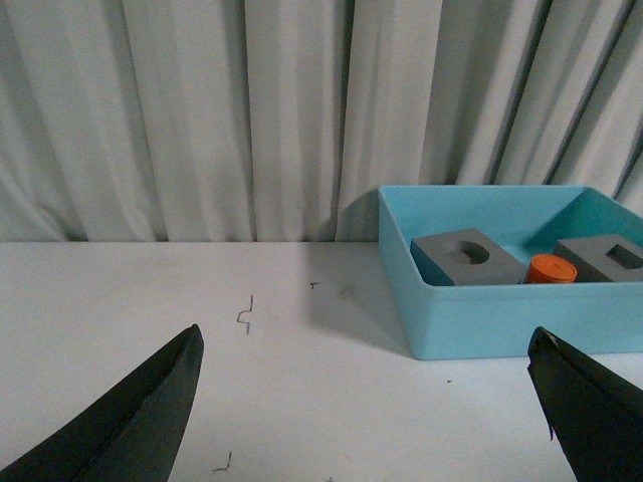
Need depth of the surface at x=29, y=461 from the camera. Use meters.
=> ~0.060 m
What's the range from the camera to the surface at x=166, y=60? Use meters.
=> ~0.455 m
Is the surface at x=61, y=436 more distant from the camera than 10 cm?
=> no
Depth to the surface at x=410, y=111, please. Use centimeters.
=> ~50.5 cm
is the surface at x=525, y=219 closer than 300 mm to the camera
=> no
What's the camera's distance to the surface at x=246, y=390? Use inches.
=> ~15.2 in
